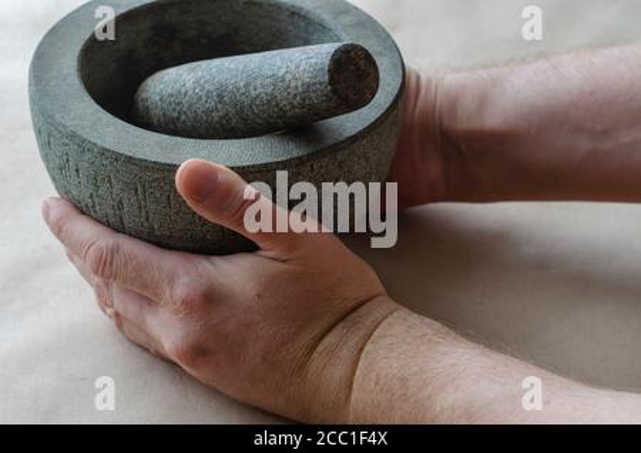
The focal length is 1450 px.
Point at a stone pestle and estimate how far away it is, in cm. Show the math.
Pixel: (257, 91)
Endpoints: (134, 111), (376, 74)
Span in pixels = √((376 - 134)² + (111 - 74)²) = 245 px
Physical span ≈ 13.0 cm
Depth = focal length · physical span / span in pixels = 1450 · 13.0 / 245 = 76.9 cm
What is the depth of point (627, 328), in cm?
86.6
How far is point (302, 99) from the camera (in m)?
0.75
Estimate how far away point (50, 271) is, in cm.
90.9
